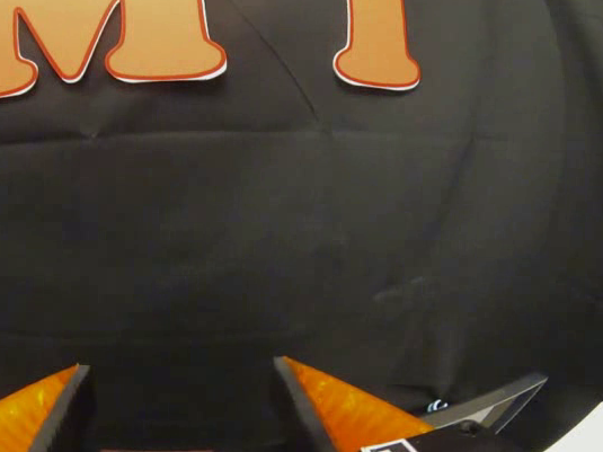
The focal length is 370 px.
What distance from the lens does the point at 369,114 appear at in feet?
1.71

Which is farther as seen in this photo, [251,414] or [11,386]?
[251,414]

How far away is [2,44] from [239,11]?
324mm

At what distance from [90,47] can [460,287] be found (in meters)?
0.83

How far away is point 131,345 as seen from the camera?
52.3 centimetres

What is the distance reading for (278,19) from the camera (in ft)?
1.41

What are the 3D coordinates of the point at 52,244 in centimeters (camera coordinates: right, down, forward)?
(-34.0, 3.0, 42.6)

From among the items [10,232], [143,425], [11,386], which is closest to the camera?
[10,232]

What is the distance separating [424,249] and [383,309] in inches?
5.79

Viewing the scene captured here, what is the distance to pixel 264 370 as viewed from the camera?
2.079 feet

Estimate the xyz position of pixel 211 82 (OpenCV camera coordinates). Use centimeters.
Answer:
(-10.3, -21.0, 42.8)

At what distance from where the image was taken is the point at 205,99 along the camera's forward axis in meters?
0.43

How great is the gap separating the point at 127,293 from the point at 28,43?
438 millimetres

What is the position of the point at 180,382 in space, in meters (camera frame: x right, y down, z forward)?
(-0.198, 0.327, 0.585)

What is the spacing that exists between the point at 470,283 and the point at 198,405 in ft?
2.10

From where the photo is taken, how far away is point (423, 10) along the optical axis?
50.2 centimetres

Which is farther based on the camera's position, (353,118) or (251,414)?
(251,414)

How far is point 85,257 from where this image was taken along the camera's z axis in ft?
1.47

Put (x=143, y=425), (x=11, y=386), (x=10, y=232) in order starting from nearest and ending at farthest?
1. (x=10, y=232)
2. (x=11, y=386)
3. (x=143, y=425)

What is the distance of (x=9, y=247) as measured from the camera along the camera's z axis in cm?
40.5

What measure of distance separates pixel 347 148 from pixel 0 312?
623 millimetres

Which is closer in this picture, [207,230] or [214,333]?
[207,230]

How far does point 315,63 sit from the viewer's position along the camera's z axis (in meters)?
0.47
